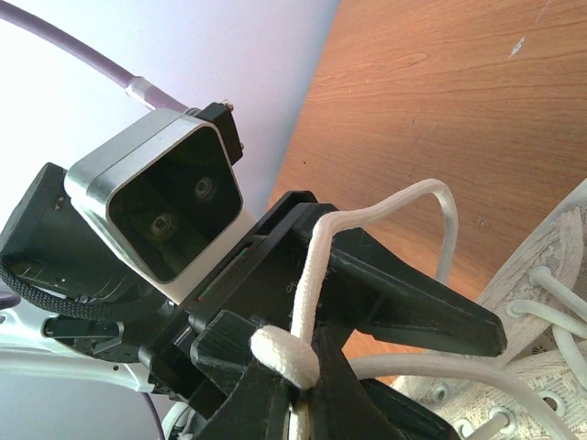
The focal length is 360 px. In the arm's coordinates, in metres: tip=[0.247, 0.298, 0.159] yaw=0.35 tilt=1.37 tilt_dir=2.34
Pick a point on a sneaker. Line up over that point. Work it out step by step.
Sneaker: at (543, 355)
Where the gripper would land: (528, 387)
Offset right in the picture ≈ 0.009 m
Offset up in the picture ≈ 0.010 m
Picture right, in the arm's axes = (cos(yaw), sin(yaw)) = (cos(0.35), sin(0.35)) = (0.939, 0.343)
Picture up, in the arm's axes = (-sin(yaw), cos(yaw)) = (-0.343, 0.939)
Move = offset right × picture right + offset up × picture up = 0.009 × (0.939, 0.343) + 0.010 × (-0.343, 0.939) = (0.005, 0.012) m
New position = tip + move = (0.247, 0.298) + (0.005, 0.012) = (0.252, 0.310) m
Distance to move = √(0.005² + 0.012²) = 0.013 m
Lined up already (within 0.02 m)? 0.013 < 0.02, so yes
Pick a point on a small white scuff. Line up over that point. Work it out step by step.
Small white scuff: at (518, 46)
Where the gripper would land: (528, 387)
Offset right in the picture ≈ 0.047 m, after correcting for the viewing angle (in raw pixels, the point is left of the landing spot)
Offset up in the picture ≈ 0.207 m
Picture right, in the arm's axes = (cos(yaw), sin(yaw)) = (cos(0.35), sin(0.35)) = (0.939, 0.343)
Picture up, in the arm's axes = (-sin(yaw), cos(yaw)) = (-0.343, 0.939)
Move = offset right × picture right + offset up × picture up = 0.047 × (0.939, 0.343) + 0.207 × (-0.343, 0.939) = (-0.027, 0.210) m
New position = tip + move = (0.247, 0.298) + (-0.027, 0.210) = (0.220, 0.508) m
Distance to move = √((-0.027)² + 0.210²) = 0.212 m
Lined up already (within 0.02 m)? 0.212 ≥ 0.02, so no
